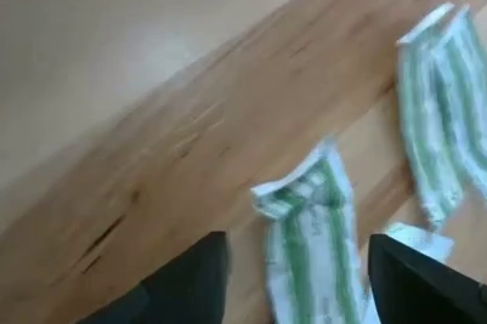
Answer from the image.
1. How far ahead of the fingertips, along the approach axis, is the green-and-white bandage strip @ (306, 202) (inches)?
About 0.8 inches.
